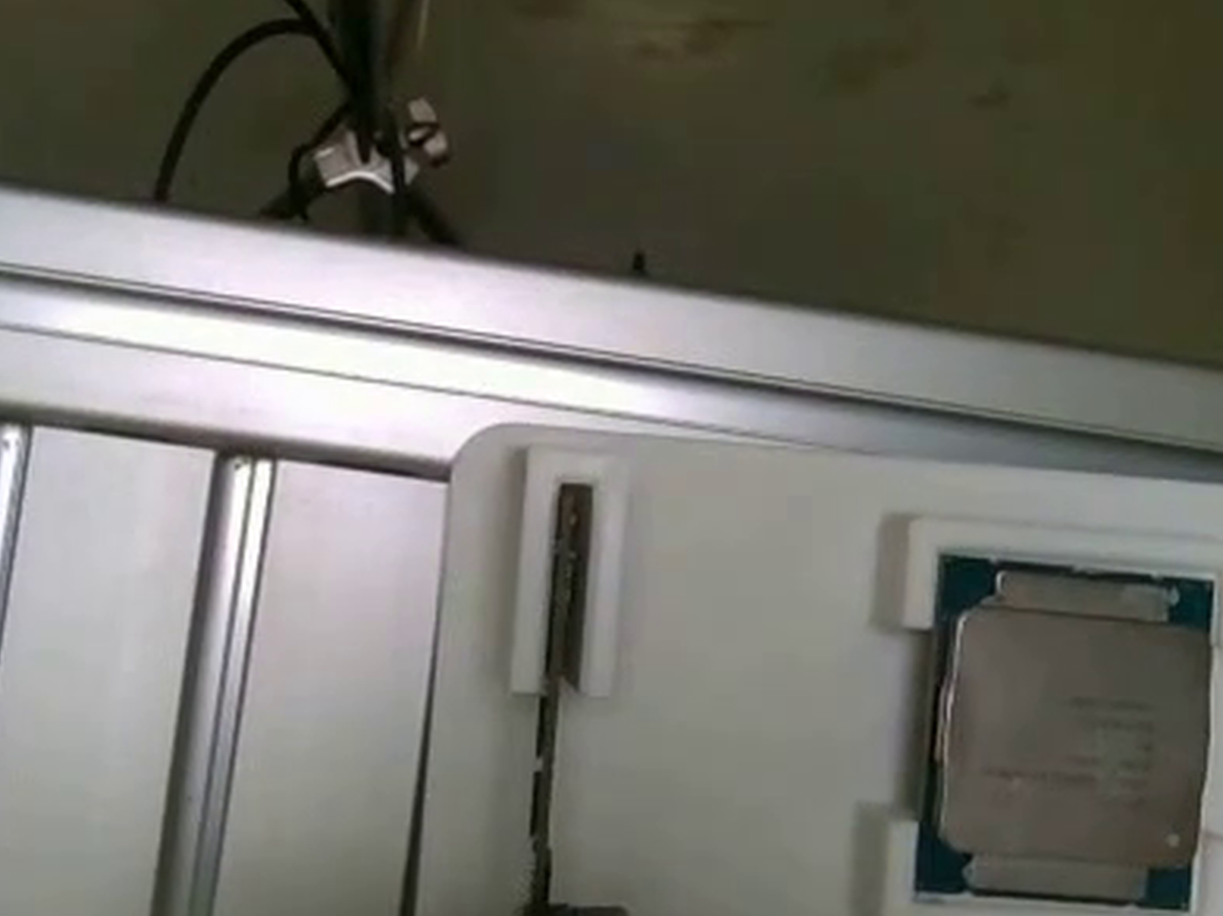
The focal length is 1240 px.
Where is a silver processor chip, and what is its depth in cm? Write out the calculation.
Pixel: (1074, 719)
Edge pixels: (1056, 888), (1088, 605)
Apparent size = sqrt((1088 - 1056)^2 + (888 - 605)^2) = 285 px
Physical size: about 4.4 cm
Depth = focal length * physical size / apparent size = 1240 * 4.4 / 285 = 19.1 cm
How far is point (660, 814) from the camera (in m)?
0.197
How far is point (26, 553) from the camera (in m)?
0.199
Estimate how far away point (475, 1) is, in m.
1.096
